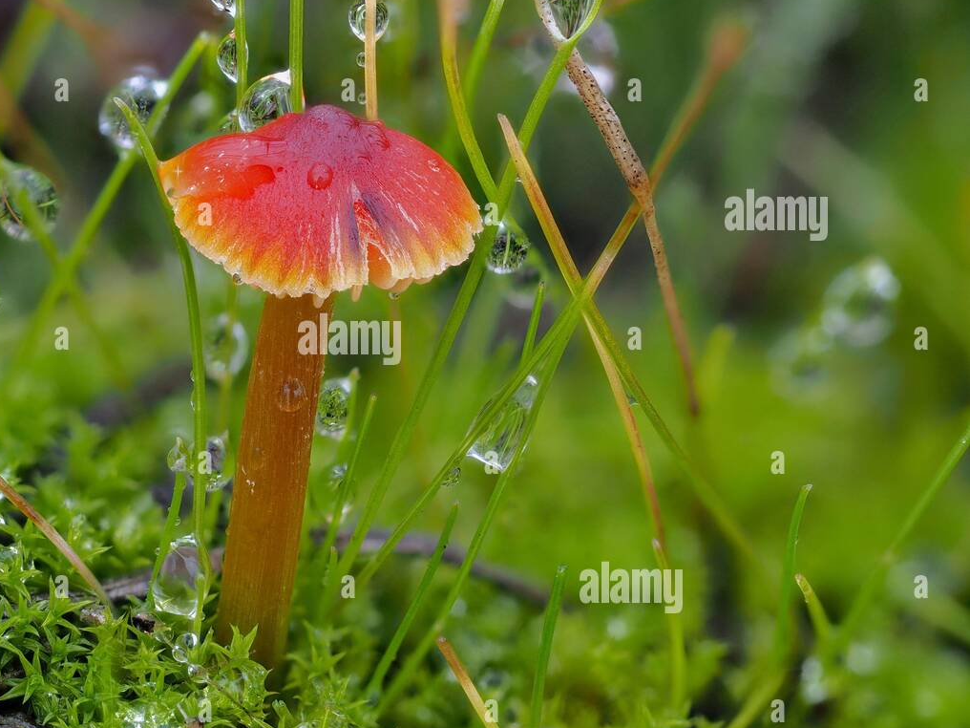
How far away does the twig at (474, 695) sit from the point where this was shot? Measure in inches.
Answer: Estimated at 2.8 in.
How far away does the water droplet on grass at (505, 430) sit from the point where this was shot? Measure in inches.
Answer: Estimated at 2.9 in.
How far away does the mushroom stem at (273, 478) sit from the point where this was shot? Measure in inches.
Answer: Estimated at 2.7 in.
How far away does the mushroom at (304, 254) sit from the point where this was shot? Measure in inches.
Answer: Estimated at 2.5 in.
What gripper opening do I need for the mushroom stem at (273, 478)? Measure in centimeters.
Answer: I'd say 0.4 cm.
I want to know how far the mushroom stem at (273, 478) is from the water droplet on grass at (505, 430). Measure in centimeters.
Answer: Estimated: 1.3 cm.
